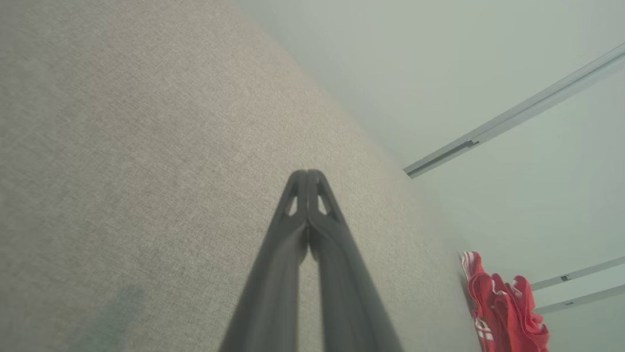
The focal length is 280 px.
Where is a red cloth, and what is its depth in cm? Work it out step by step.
Position in the image: (512, 331)
Edge pixels: (476, 308), (532, 296)
Size in the image = sqrt((532 - 476)**2 + (308 - 296)**2) = 57 px
True size ~ 9.1 cm
Depth = focal length * true size / size in the image = 280 * 9.1 / 57 = 44.7 cm
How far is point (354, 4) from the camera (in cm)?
73.9
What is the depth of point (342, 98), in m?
0.89
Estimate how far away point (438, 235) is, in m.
0.53
